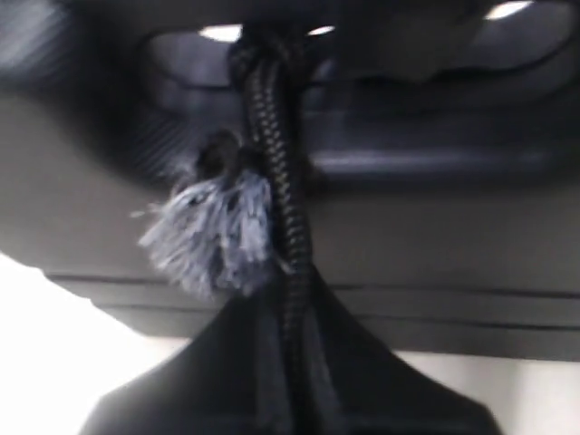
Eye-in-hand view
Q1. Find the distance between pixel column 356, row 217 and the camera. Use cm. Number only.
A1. 12.5

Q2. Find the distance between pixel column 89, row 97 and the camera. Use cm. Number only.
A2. 9.8

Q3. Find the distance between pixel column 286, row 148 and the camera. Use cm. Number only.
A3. 9.8

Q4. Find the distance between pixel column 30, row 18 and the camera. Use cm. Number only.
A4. 9.0

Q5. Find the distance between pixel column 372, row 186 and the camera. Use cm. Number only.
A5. 11.2

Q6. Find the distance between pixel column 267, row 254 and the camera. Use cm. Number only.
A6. 9.7

